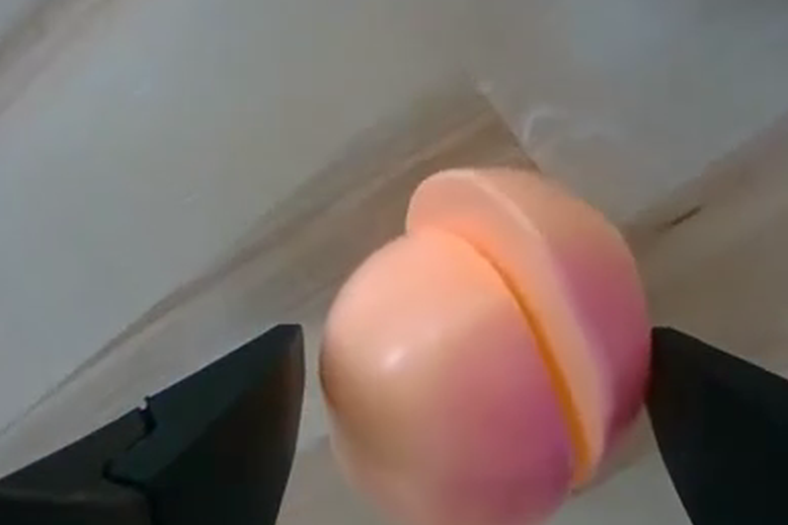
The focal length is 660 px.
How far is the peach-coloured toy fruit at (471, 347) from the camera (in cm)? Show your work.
Physical size ≈ 4.5 cm
Edge pixels: (363, 264), (604, 449)
Size in the image = sqrt((604 - 363)^2 + (449 - 264)^2) = 304 px
Depth = focal length * physical size / size in the image = 660 * 4.5 / 304 = 9.8 cm
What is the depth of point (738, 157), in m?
0.12
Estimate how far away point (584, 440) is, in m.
0.10
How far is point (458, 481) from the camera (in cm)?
9.3
